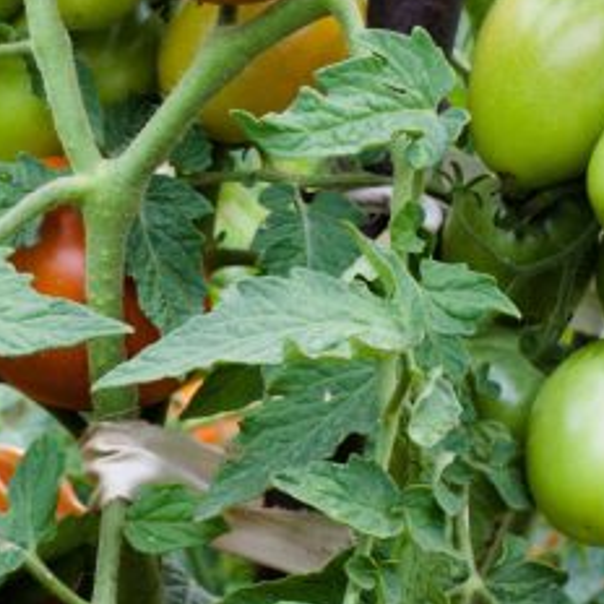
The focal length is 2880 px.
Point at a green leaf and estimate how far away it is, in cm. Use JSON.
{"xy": [269, 326], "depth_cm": 67.0}
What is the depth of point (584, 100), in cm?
79.0
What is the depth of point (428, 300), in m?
0.698
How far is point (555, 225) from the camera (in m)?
0.821
